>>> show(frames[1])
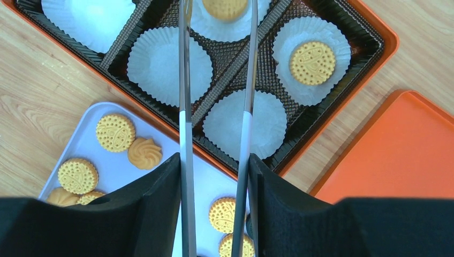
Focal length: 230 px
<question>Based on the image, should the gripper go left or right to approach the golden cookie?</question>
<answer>right</answer>
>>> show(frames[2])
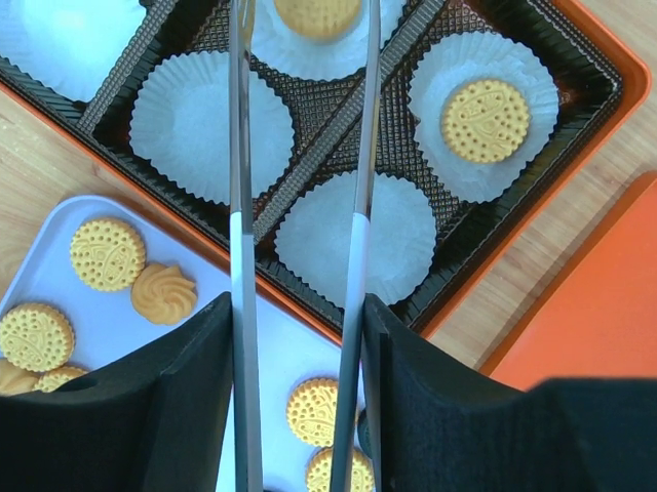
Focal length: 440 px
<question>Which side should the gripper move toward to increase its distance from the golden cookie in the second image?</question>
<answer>left</answer>
